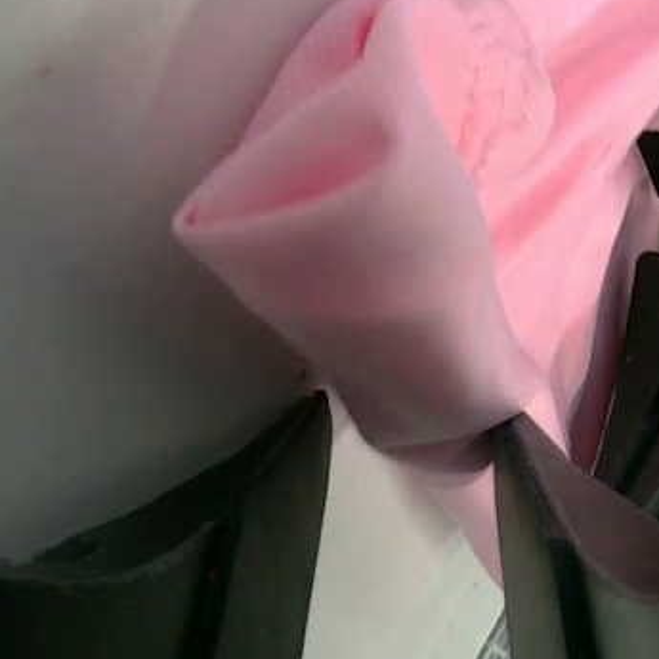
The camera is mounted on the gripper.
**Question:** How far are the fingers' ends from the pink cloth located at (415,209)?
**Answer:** About 0.061 meters straight-line.

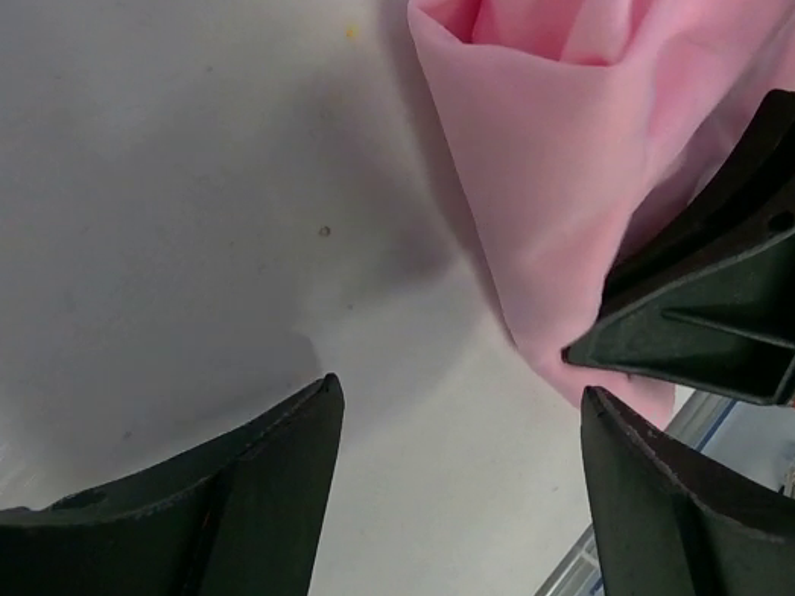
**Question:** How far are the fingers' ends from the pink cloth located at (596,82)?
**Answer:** About 0.080 meters straight-line.

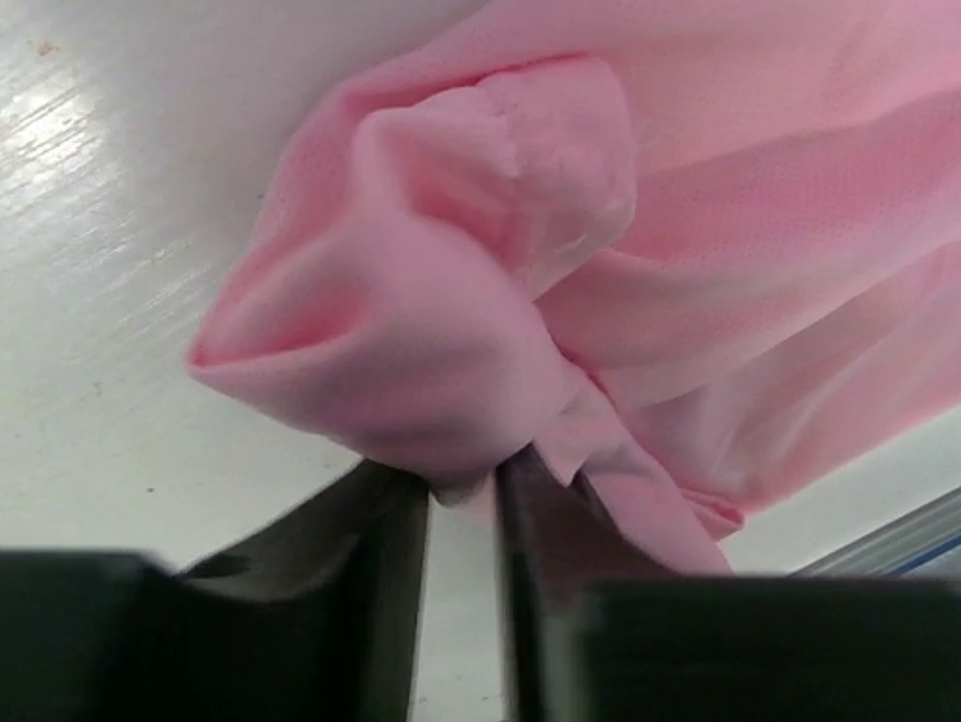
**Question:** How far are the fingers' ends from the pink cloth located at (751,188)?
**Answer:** About 0.072 meters straight-line.

